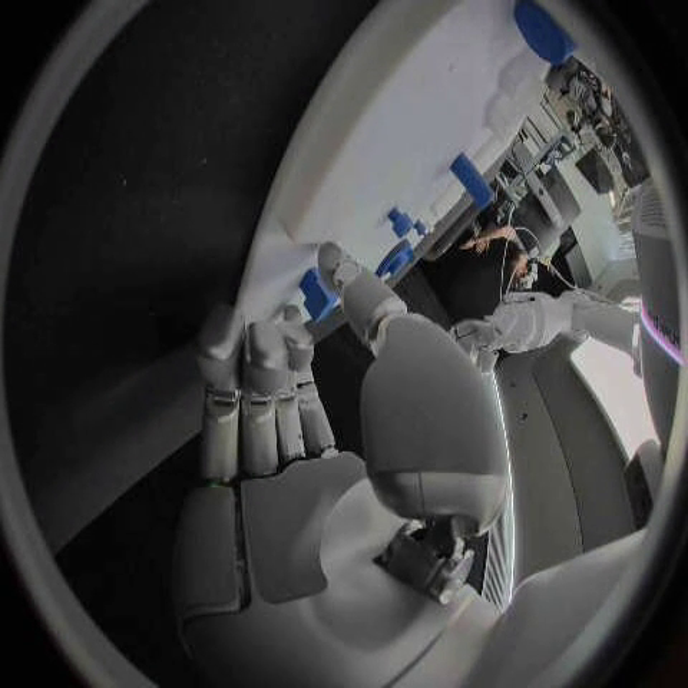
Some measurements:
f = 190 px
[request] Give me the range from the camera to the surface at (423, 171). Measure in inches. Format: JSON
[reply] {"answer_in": 3.7}
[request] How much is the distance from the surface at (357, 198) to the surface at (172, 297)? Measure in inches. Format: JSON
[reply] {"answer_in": 3.5}
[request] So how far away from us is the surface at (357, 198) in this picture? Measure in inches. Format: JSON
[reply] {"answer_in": 3.0}
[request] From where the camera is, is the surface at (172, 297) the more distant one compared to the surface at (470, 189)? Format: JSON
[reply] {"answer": false}
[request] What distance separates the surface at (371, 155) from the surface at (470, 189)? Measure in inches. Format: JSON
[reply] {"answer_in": 4.6}
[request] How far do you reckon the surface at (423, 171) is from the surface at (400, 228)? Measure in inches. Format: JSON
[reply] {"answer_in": 1.3}
